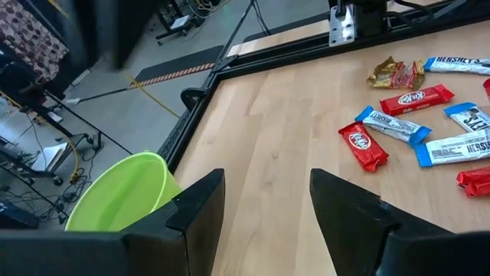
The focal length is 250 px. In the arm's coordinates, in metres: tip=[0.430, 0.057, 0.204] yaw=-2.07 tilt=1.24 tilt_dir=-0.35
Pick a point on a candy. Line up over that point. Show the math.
Candy: pixel (371, 156)
Going straight down, the gripper lands: below the image
Error right in the image ≈ 0.085 m
Error up in the image ≈ 0.157 m
Image right, in the arm's axes = (cos(yaw), sin(yaw)) = (cos(-2.07), sin(-2.07)) = (-0.479, -0.878)
Image up, in the arm's axes = (-sin(yaw), cos(yaw)) = (0.878, -0.479)
Move = error right × image right + error up × image up = 0.085 × (-0.479, -0.878) + 0.157 × (0.878, -0.479) = (0.097, -0.150) m
New position = tip + move = (0.430, 0.057) + (0.097, -0.150) = (0.527, -0.093) m
Distance to move = √(0.097² + (-0.150)²) = 0.179 m
Lined up before moving (within 0.02 m)? 0.179 ≥ 0.02, so no
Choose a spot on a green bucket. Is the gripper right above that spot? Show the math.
Green bucket: pixel (133, 188)
Going straight down, the gripper lands: below the image
Error right in the image ≈ -0.248 m
Error up in the image ≈ 0.162 m
Image right, in the arm's axes = (cos(yaw), sin(yaw)) = (cos(-2.07), sin(-2.07)) = (-0.479, -0.878)
Image up, in the arm's axes = (-sin(yaw), cos(yaw)) = (0.878, -0.479)
Move = error right × image right + error up × image up = -0.248 × (-0.479, -0.878) + 0.162 × (0.878, -0.479) = (0.261, 0.140) m
New position = tip + move = (0.430, 0.057) + (0.261, 0.140) = (0.691, 0.197) m
Distance to move = √(0.261² + 0.140²) = 0.296 m
Lined up (within 0.02 m)? 0.296 ≥ 0.02, so no
